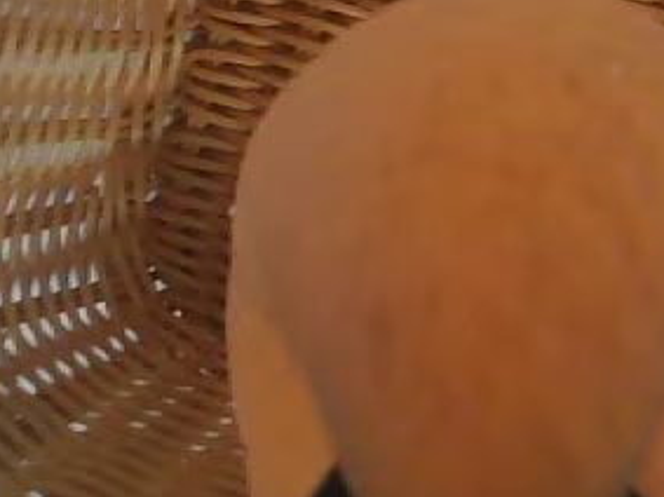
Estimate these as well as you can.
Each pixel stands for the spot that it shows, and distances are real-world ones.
the point at (167, 448) to the point at (174, 17) dist	99 mm
the point at (158, 399) → the point at (285, 50) length	86 mm
the point at (174, 17) range from camera	284 mm
the point at (113, 83) z-depth	282 mm
